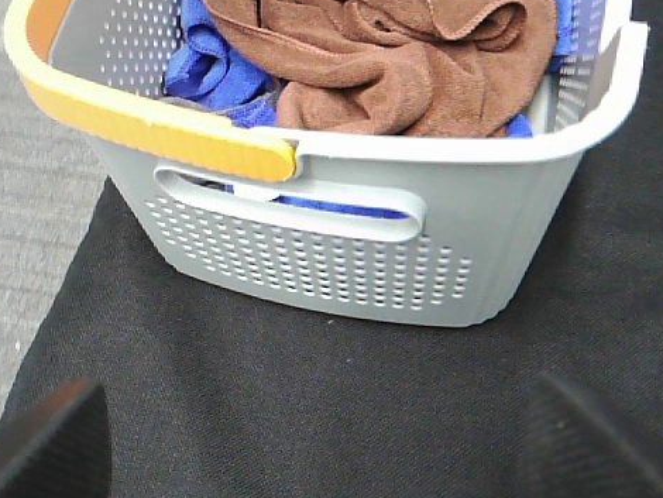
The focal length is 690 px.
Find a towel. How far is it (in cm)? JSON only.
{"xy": [390, 35], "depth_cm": 41.3}
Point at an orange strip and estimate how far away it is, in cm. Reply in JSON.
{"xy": [151, 127], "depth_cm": 27.0}
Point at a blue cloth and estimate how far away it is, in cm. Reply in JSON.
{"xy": [208, 55], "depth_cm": 46.5}
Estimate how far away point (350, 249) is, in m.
0.334
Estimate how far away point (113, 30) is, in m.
0.383
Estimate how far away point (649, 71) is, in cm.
50.1
